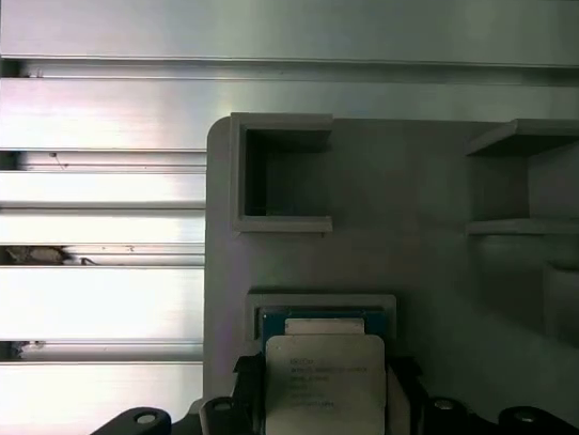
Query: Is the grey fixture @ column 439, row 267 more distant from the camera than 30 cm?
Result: Nope
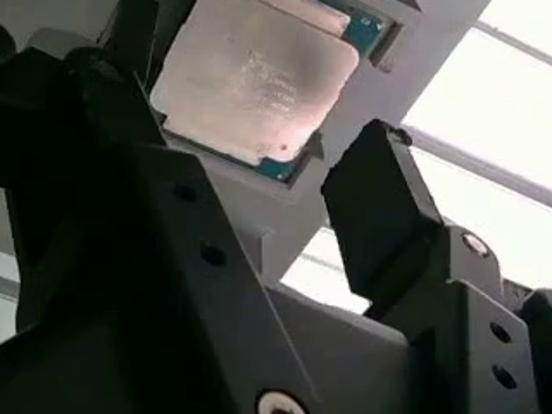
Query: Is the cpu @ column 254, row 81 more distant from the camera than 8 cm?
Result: Yep
